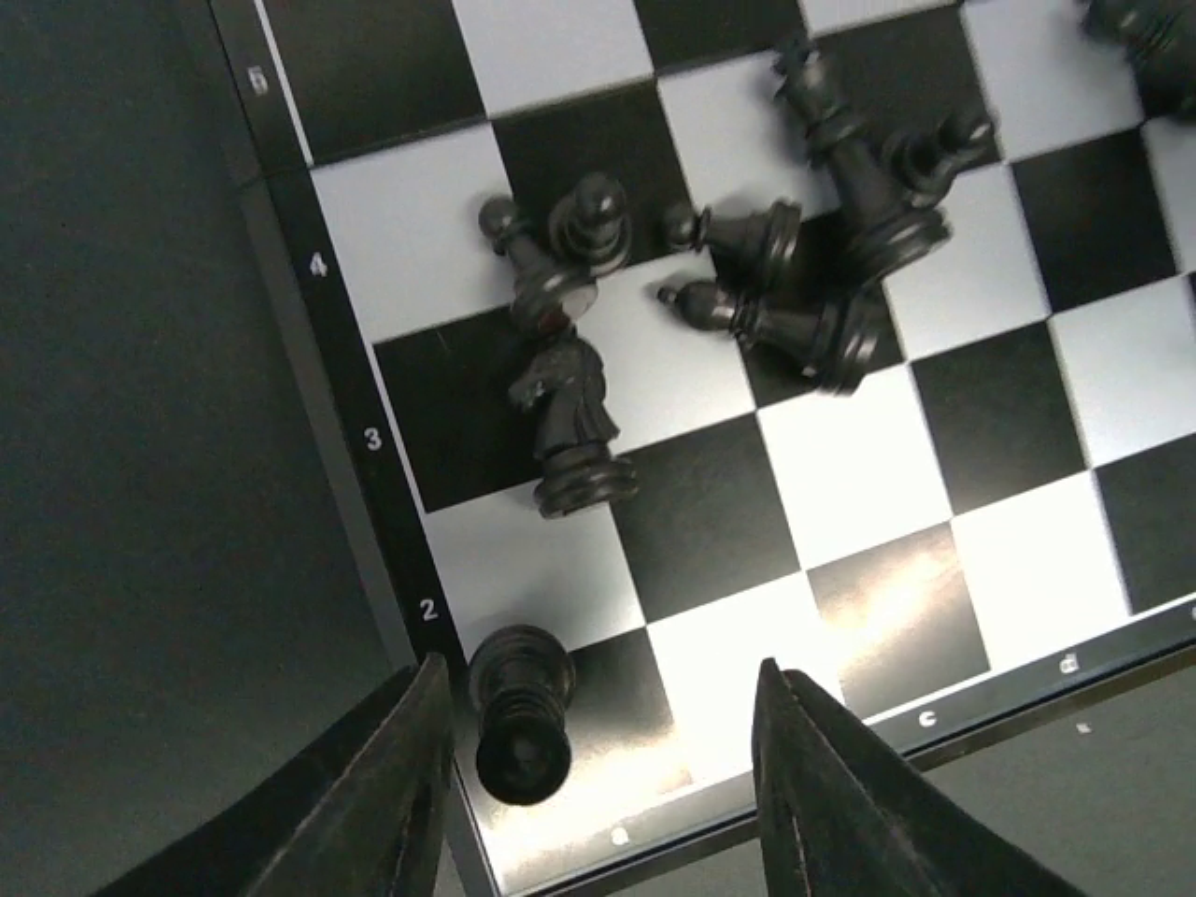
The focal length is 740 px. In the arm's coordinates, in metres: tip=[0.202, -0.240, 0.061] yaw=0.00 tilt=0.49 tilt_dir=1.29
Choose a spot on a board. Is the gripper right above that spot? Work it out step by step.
Board: pixel (957, 541)
Spot straight below the gripper: (576, 642)
Offset right in the image ≈ 0.074 m
Offset up in the image ≈ 0.018 m
Image right, in the arm's axes = (cos(yaw), sin(yaw)) = (cos(0.00), sin(0.00)) = (1.000, 0.000)
Image up, in the arm's axes = (-sin(yaw), cos(yaw)) = (0.000, 1.000)
Move = offset right × image right + offset up × image up = 0.074 × (1.000, 0.000) + 0.018 × (0.000, 1.000) = (0.074, 0.018) m
Goal = tip + move = (0.202, -0.240) + (0.074, 0.018) = (0.276, -0.222) m
Distance to move = √(0.074² + 0.018²) = 0.076 m
Lined up (within 0.02 m)? 0.076 ≥ 0.02, so no
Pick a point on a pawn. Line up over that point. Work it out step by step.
Pawn: pixel (554, 290)
Spot straight below the gripper: (576, 642)
Offset right in the image ≈ -0.005 m
Offset up in the image ≈ 0.060 m
Image right, in the arm's axes = (cos(yaw), sin(yaw)) = (cos(0.00), sin(0.00)) = (1.000, 0.000)
Image up, in the arm's axes = (-sin(yaw), cos(yaw)) = (0.000, 1.000)
Move = offset right × image right + offset up × image up = -0.005 × (1.000, 0.000) + 0.060 × (0.000, 1.000) = (-0.005, 0.060) m
Goal = tip + move = (0.202, -0.240) + (-0.005, 0.060) = (0.197, -0.180) m
Distance to move = √((-0.005)² + 0.060²) = 0.060 m
Lined up before moving (within 0.02 m)? 0.060 ≥ 0.02, so no
